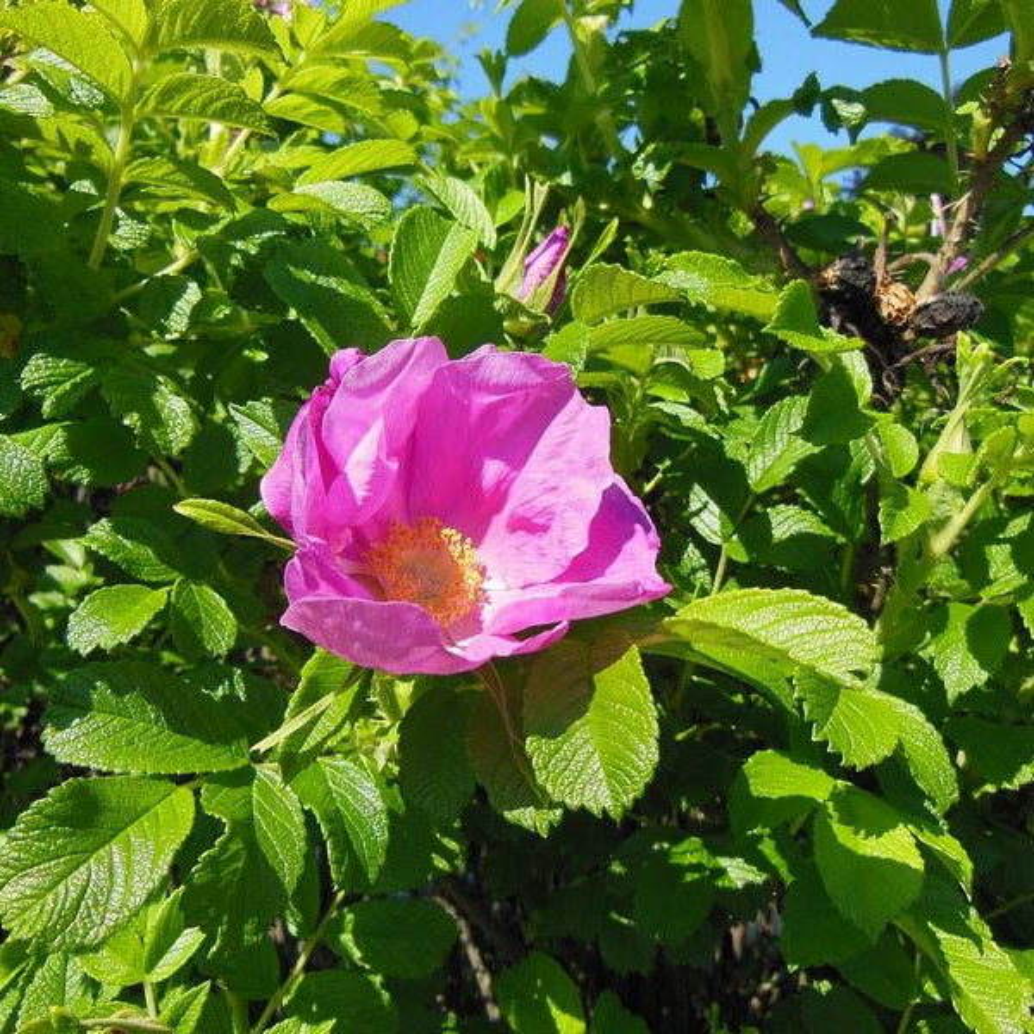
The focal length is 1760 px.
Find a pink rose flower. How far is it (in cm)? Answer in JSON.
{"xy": [452, 510], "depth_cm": 36.4}
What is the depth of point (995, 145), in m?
0.456
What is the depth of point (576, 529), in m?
0.334
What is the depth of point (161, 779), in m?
0.344
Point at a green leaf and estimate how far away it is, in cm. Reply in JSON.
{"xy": [142, 722], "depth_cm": 34.2}
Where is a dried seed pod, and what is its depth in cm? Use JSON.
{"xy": [946, 314], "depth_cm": 43.4}
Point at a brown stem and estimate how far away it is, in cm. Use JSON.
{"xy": [971, 209], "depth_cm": 45.2}
